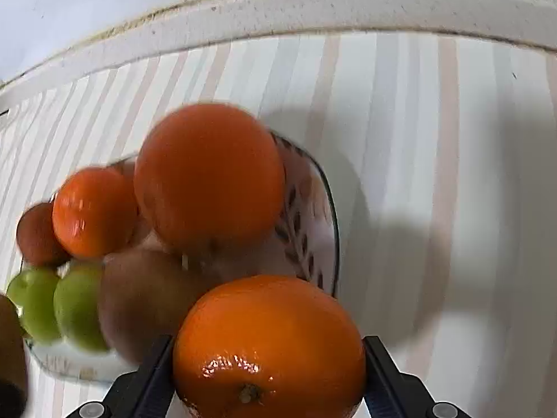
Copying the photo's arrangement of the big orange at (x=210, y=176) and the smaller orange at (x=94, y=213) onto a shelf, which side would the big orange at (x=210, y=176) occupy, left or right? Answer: right
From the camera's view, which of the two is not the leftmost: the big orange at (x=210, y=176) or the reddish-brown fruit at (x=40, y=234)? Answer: the big orange
